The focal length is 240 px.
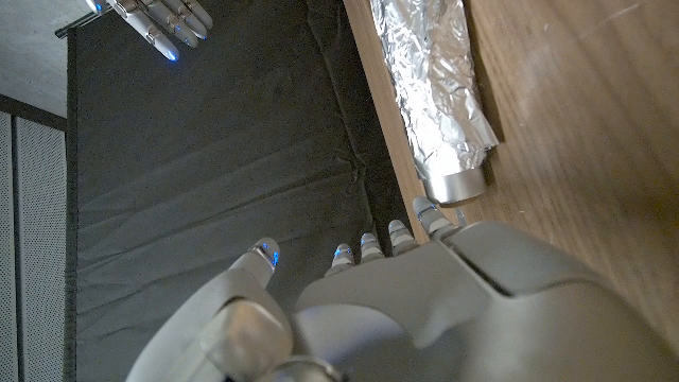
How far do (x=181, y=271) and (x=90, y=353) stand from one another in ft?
0.87

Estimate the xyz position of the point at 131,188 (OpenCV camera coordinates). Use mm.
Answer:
(-524, -22, 609)

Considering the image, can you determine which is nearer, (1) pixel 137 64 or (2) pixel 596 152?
(2) pixel 596 152

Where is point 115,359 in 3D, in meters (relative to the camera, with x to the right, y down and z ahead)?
(-0.491, 0.333, 0.529)

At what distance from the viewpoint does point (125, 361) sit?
524mm

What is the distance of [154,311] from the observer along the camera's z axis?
540mm

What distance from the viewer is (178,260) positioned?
0.56 m

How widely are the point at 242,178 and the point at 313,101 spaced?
246 mm

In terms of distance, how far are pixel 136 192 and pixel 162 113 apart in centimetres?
20.5

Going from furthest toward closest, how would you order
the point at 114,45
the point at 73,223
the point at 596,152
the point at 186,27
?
the point at 114,45
the point at 73,223
the point at 186,27
the point at 596,152

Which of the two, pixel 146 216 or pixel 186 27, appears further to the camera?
pixel 146 216

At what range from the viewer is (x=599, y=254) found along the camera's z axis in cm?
11.0

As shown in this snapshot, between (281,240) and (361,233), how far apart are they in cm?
18.1

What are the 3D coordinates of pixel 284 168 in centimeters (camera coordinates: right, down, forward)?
(-11.8, -6.4, 56.3)

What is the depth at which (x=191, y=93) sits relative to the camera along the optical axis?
2.066 ft

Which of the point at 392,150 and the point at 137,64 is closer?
the point at 392,150

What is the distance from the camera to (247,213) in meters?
0.55

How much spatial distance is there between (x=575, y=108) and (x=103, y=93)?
994 mm

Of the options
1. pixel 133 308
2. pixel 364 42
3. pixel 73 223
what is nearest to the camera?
pixel 364 42

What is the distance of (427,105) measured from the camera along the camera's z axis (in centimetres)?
15.8

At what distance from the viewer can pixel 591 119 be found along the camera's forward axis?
3.90 inches

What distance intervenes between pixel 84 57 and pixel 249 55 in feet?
1.81

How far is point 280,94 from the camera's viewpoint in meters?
0.59
